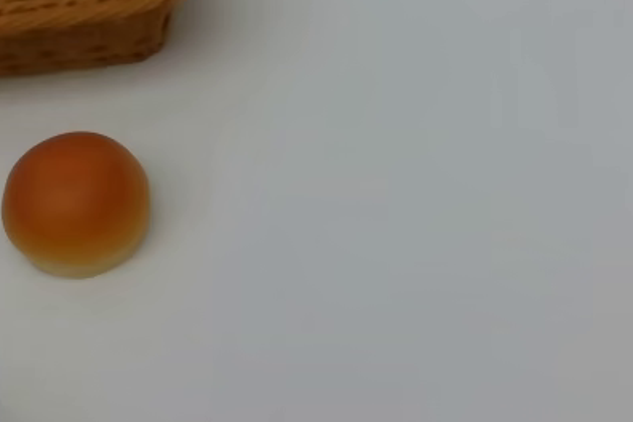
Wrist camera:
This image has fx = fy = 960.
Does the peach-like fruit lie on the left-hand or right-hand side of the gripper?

Left.

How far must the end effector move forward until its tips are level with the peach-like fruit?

27.6 centimetres.

